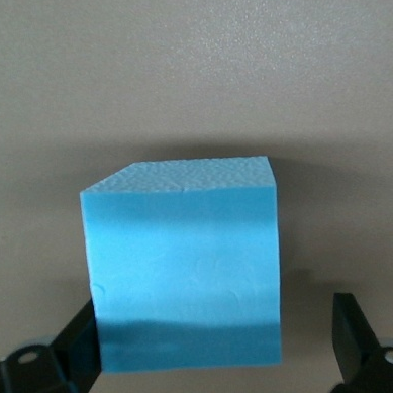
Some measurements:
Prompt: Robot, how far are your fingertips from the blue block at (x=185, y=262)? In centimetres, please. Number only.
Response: 5.8

